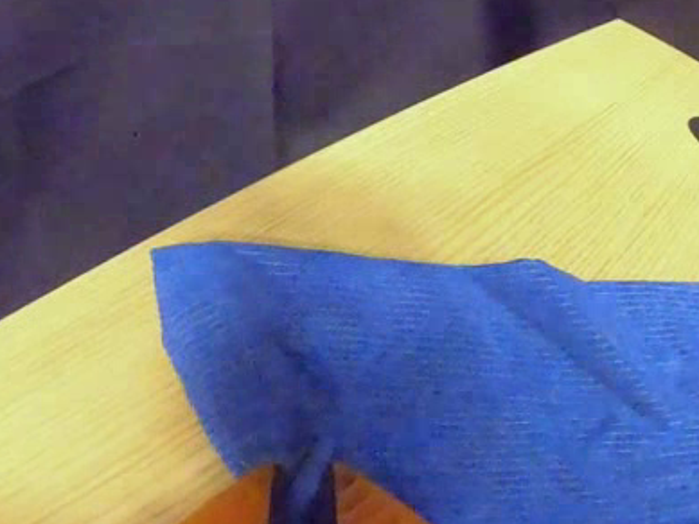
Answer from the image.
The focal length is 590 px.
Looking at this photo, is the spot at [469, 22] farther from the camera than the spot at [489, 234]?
yes

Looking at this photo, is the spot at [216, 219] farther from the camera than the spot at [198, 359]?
yes

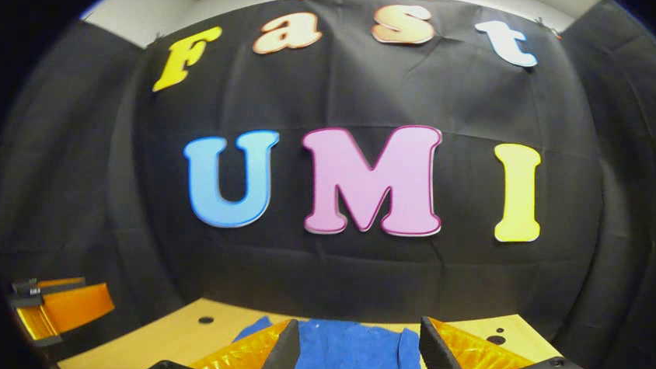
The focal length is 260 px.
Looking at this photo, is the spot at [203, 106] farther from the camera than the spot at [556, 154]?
yes

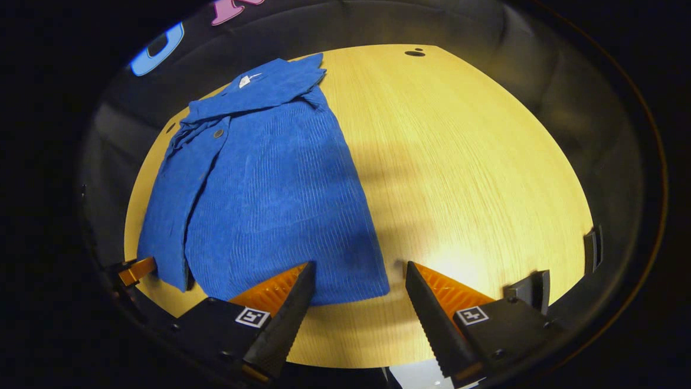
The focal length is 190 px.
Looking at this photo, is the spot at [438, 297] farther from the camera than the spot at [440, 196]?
no

